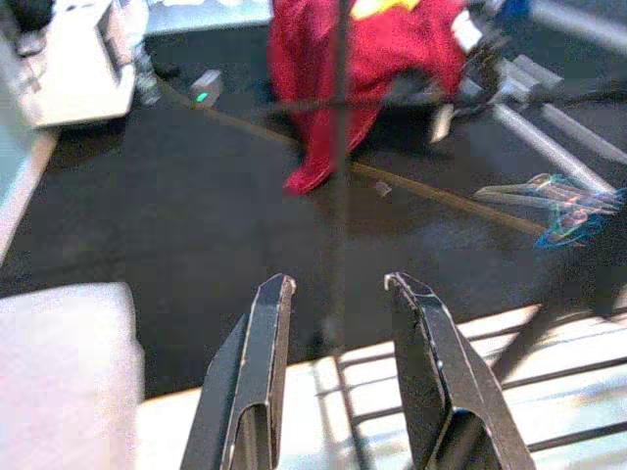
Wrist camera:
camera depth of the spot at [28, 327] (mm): 601
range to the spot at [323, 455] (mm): 785
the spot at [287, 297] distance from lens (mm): 95
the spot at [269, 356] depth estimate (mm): 75
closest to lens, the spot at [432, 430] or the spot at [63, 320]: spot at [432, 430]
